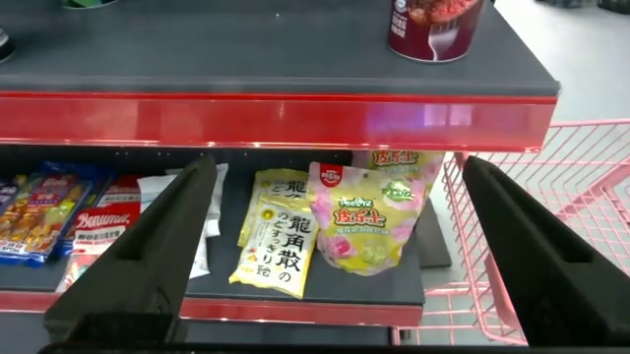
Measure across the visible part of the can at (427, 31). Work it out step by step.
True size ≈ 6.0 cm
Endpoints: (389, 31), (473, 31)
Size in pixels = 473 - 389 = 84 px
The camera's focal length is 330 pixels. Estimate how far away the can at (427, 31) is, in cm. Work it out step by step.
Distance = focal length × true size / size in pixels = 330 × 6.0 / 84 = 23.6 cm
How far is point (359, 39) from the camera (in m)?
0.274
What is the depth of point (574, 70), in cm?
212.6
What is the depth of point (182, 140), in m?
0.243
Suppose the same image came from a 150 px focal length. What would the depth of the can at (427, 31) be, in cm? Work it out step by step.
Distance = focal length × true size / size in pixels = 150 × 6.0 / 84 = 10.7 cm
